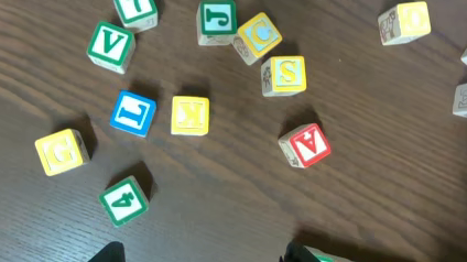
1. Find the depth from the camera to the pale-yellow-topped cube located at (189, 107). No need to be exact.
0.29 m.
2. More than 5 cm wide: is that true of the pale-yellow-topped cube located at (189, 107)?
No.
